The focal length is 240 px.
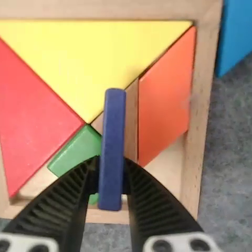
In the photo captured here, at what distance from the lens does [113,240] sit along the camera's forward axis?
167 millimetres

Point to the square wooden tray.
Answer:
[209,84]

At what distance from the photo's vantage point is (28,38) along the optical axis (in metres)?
0.119

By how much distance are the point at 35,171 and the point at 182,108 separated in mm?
93

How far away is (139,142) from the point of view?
13.1 cm

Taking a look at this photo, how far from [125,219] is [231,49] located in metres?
0.111

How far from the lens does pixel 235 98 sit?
0.432ft

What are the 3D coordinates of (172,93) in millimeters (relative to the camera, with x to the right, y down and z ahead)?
(24, -16, 122)

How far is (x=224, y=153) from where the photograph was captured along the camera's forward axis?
0.143 metres

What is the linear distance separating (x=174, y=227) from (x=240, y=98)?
0.082 m

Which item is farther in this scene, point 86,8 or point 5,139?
point 5,139

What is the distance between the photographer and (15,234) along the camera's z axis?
7.5 cm

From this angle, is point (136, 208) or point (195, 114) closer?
point (136, 208)

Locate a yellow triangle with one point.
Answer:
[91, 57]

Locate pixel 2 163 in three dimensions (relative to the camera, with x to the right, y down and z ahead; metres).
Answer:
(-0.075, 0.022, 0.141)

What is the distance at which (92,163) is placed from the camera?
0.116 meters

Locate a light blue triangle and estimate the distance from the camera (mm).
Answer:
(246, 26), 113 mm

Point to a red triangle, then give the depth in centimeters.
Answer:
(28,126), 13.3 centimeters

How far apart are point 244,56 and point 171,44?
0.129ft

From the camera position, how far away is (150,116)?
0.415 feet

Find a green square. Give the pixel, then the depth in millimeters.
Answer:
(73, 152), 135 millimeters

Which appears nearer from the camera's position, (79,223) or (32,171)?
(79,223)
